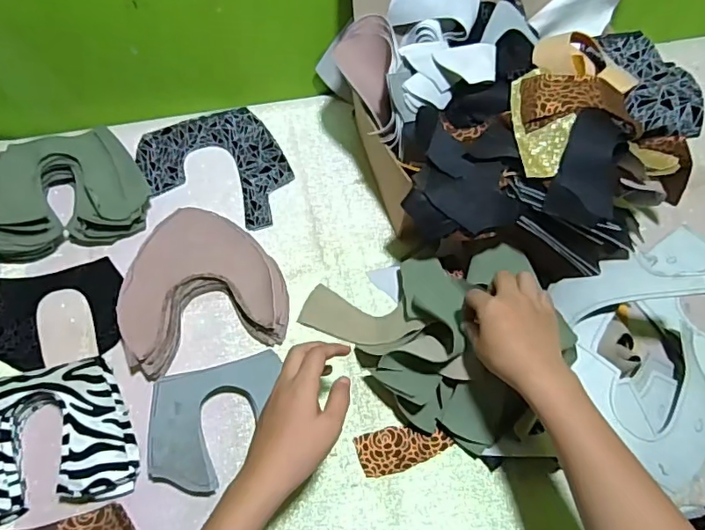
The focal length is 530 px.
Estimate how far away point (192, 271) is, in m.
0.582
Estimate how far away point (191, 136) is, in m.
0.678
